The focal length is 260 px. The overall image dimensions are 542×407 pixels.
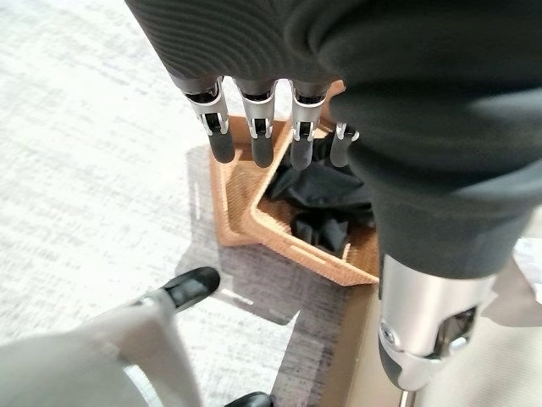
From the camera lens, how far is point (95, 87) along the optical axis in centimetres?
61.4

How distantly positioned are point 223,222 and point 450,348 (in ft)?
1.63

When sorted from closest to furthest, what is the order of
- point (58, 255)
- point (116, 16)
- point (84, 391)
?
1. point (84, 391)
2. point (58, 255)
3. point (116, 16)

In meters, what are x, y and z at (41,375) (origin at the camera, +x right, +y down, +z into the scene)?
(-0.127, 0.085, 0.141)

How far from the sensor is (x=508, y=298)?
390mm

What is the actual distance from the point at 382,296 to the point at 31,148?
729 millimetres

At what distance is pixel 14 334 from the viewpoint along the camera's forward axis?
46.3 cm

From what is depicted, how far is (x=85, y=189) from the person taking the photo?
0.56 m

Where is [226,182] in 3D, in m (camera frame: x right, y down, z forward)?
(-0.122, -0.088, 0.641)

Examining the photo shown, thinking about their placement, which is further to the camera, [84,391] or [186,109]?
[186,109]

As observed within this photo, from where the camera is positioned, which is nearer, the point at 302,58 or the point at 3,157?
the point at 302,58

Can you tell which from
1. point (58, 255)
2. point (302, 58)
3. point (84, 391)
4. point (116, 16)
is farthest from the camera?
point (116, 16)

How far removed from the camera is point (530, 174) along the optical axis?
1.75 inches

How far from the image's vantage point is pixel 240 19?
0.06 meters

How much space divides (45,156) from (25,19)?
13.66 inches

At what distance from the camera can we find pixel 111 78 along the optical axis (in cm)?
63.0

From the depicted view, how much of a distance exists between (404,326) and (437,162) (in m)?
0.05

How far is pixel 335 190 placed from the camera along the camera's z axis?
507 millimetres

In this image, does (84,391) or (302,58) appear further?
(84,391)

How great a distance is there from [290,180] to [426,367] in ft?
1.53

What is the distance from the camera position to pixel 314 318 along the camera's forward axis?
644 mm

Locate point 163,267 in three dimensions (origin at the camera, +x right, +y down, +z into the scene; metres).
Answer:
(-0.241, 0.105, 0.565)

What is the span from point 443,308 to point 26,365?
0.21m
